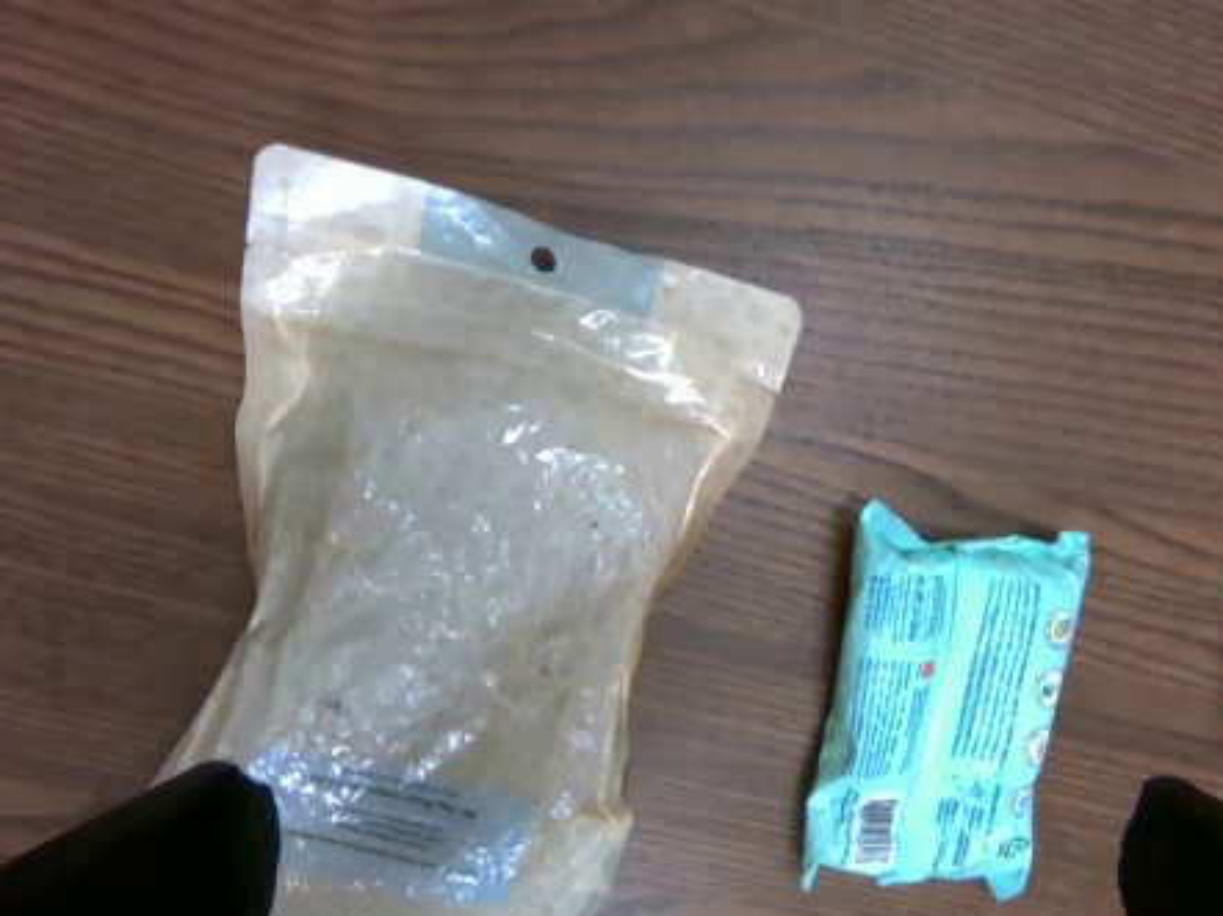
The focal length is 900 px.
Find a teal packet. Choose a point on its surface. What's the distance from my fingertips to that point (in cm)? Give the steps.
Where the fingertips would meet: pixel (679, 818), depth ~ 9.5 cm
Teal packet: pixel (967, 604), depth ~ 27.8 cm
Forward = object depth - fingertip depth = 27.8 - 9.5 = 18.3 cm
Right of the fingertips ~ 8.7 cm
Down from the fingertips ~ -0.1 cm
Straight-line distance = sqrt(forward**2 + right**2 + down**2) = sqrt(18.3**2 + 8.7**2 + (-0.1)**2) = 20.3 cm
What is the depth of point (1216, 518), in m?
0.319
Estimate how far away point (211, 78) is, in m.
0.263
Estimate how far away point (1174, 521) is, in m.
0.317
